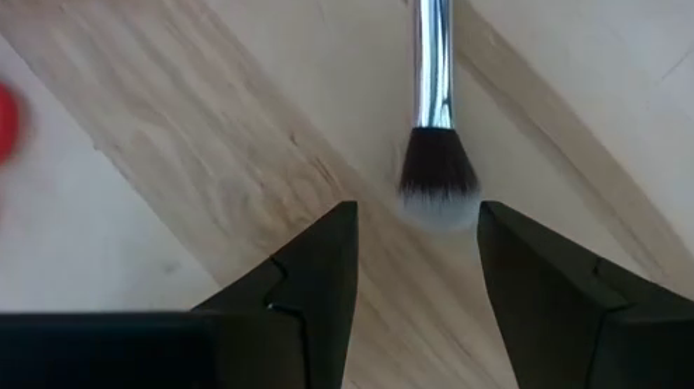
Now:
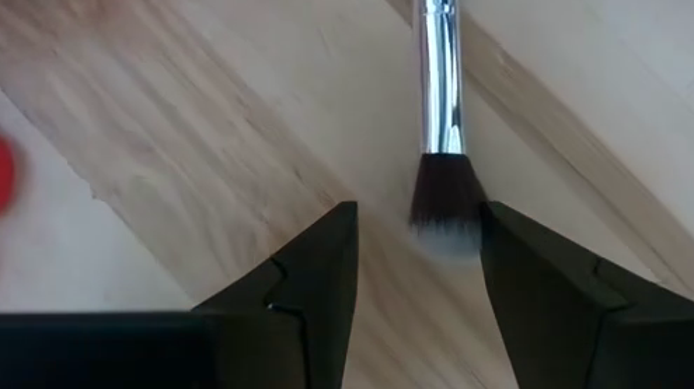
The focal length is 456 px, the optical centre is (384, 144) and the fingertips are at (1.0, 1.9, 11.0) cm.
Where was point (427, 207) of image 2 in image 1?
[416, 176]
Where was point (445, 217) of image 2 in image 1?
[433, 187]
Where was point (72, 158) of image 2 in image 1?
[74, 110]
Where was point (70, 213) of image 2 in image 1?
[72, 163]
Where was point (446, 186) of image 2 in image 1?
[435, 159]
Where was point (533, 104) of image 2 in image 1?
[520, 84]
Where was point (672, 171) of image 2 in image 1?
[651, 159]
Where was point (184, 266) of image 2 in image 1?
[182, 223]
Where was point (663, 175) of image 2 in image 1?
[643, 162]
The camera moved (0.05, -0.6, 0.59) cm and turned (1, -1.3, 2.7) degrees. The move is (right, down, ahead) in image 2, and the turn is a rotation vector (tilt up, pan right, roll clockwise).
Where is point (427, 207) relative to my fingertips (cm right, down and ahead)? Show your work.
Same point in image 1: (416, 176)
Lens distortion: small
With the camera's turn undone = (416, 176) rotated by (-1, 1.3, -2.7) degrees = (428, 182)
Disparity in y = 182 - 207 = -25 px
Pixels from centre = 182 - 144 = 38 px
Depth = (focal length · move down - pixels from centre · move ahead) / disparity = (456 · (-0.6) - 38 · 0.59) / (-25) = (-273.6 - 22.42) / (-25) = -296.02 / (-25) = 11.8 cm
Right of the camera = (x - centre x) · depth / focal length = (427 - 384) · 11.8 / 456 = 1.1 cm
Down from the camera = (y - centre y) · depth / focal length = (207 - 144) · 11.8 / 456 = 1.6 cm
Offset = (right, down, depth) - fingertips = (1.1, 1.6, 11.8) - (1.0, 1.9, 11.0) = (0.1, -0.3, 0.8) cm
Between the fingers? maybe
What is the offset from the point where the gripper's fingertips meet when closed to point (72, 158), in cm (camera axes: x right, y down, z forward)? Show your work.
Same point in image 1: (74, 110)
Lens distortion: small
With the camera's turn undone = (74, 110) rotated by (-1, 1.3, -2.7) degrees = (88, 133)
Disparity in y = 133 - 158 = -25 px
Pixels from centre = 133 - 144 = -11 px
Depth = (focal length · move down - pixels from centre · move ahead) / disparity = (456 · (-0.6) - (-11) · 0.59) / (-25) = (-273.6 - (-6.49)) / (-25) = -267.11 / (-25) = 10.7 cm
Right of the camera = (x - centre x) · depth / focal length = (72 - 384) · 10.7 / 456 = -7.3 cm
Down from the camera = (y - centre y) · depth / focal length = (158 - 144) · 10.7 / 456 = 0.3 cm
Offset = (right, down, depth) - fingertips = (-7.3, 0.3, 10.7) - (1.0, 1.9, 11.0) = (-8.3, -1.6, -0.3) cm
Between the fingers? no
